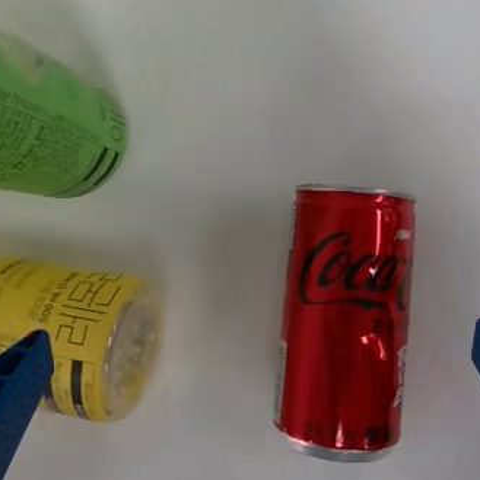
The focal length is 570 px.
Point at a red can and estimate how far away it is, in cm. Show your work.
Position in the image: (349, 272)
Edges: (333, 458), (357, 190)
Size in pixels = sqrt((357 - 333)^2 + (458 - 190)^2) = 269 px
Real size ≈ 10.1 cm
Depth = focal length * real size / size in pixels = 570 * 10.1 / 269 = 21.4 cm
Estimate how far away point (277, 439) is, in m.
0.27
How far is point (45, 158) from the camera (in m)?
0.24
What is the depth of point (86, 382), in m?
0.23
